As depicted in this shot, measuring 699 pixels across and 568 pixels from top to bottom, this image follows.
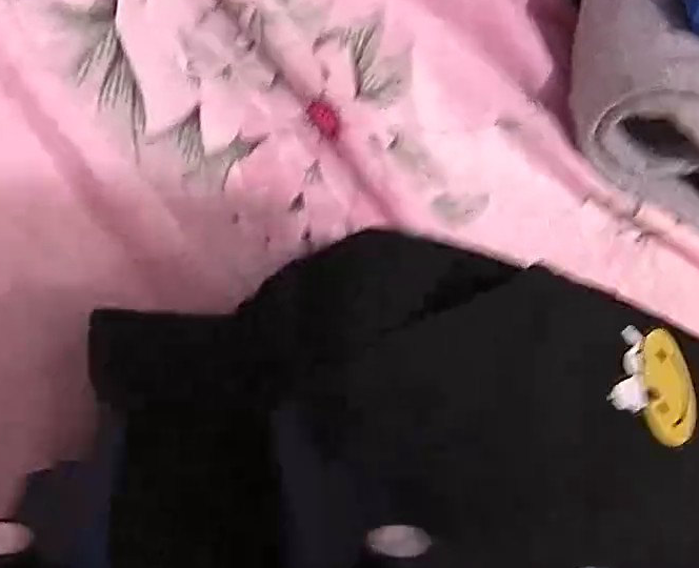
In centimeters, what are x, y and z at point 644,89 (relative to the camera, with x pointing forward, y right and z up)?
(19.7, 10.3, 6.2)

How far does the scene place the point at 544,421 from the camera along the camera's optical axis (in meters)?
0.162

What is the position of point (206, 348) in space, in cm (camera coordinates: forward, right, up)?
(13.1, -2.9, -1.3)

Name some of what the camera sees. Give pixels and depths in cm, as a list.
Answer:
- black pants (512, 481): 15.1 cm

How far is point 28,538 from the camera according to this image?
0.069 m

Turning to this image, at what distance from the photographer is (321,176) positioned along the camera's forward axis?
0.625ft

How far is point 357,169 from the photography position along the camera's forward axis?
0.641ft

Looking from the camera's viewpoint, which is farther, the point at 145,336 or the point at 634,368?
the point at 634,368

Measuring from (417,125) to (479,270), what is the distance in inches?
2.56

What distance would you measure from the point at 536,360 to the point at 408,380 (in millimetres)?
42

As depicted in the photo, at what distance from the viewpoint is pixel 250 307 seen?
14.8 centimetres

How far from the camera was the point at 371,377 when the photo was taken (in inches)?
5.67

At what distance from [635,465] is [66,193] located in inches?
6.94

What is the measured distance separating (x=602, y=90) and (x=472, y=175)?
2.27 inches

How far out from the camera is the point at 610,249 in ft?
0.789

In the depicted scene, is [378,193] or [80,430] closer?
[80,430]

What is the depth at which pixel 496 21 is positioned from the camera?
23.6 cm

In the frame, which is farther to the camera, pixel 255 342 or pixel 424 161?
pixel 424 161
